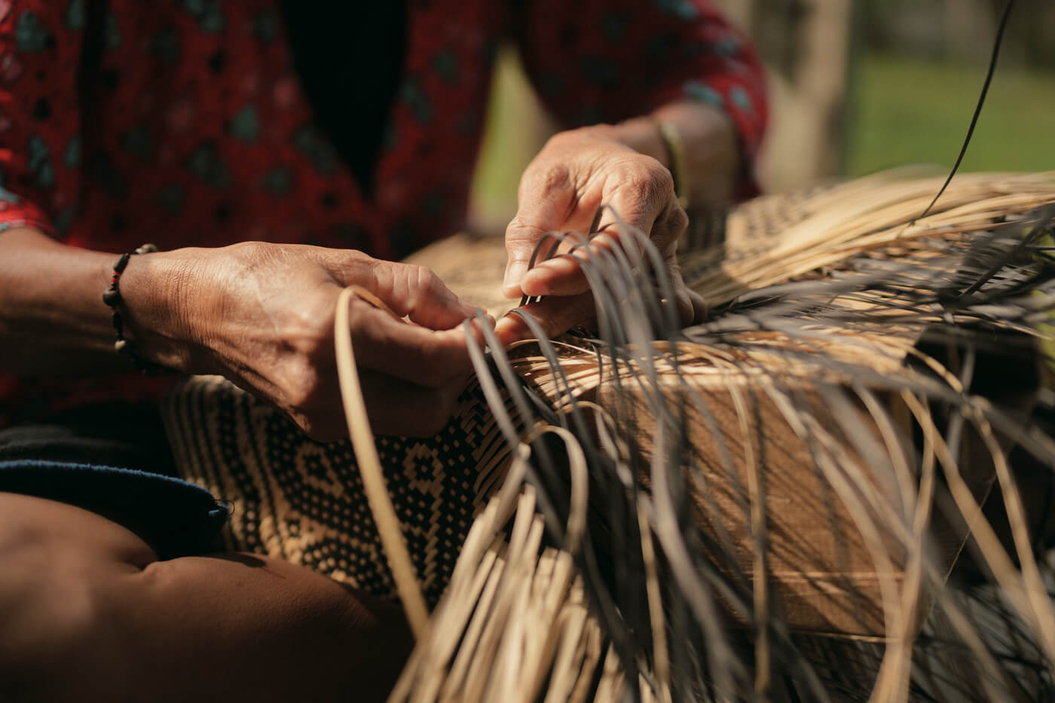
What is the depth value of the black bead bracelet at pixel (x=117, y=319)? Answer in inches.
20.0 inches
